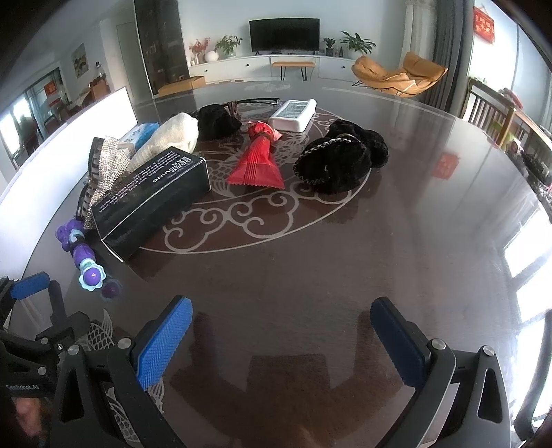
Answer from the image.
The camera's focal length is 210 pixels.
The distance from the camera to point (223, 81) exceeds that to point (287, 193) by 225.6 centimetres.
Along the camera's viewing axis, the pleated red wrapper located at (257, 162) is 16.2 centimetres out.
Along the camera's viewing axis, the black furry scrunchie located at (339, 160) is 15.3 centimetres out.
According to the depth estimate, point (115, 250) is 12.6 centimetres from the camera.
